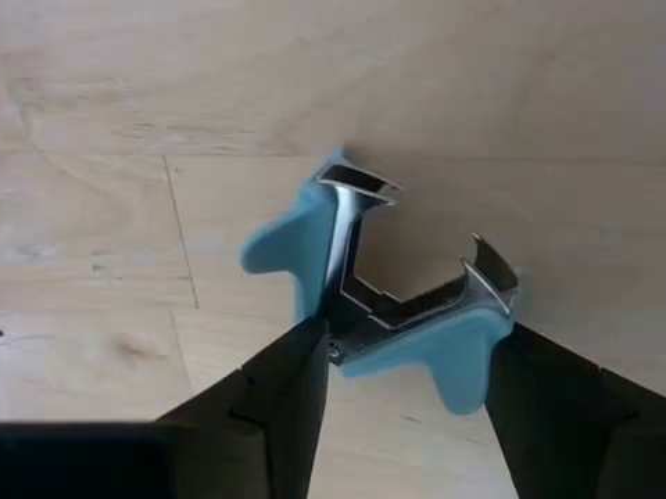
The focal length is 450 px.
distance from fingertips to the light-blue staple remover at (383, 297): 1 cm
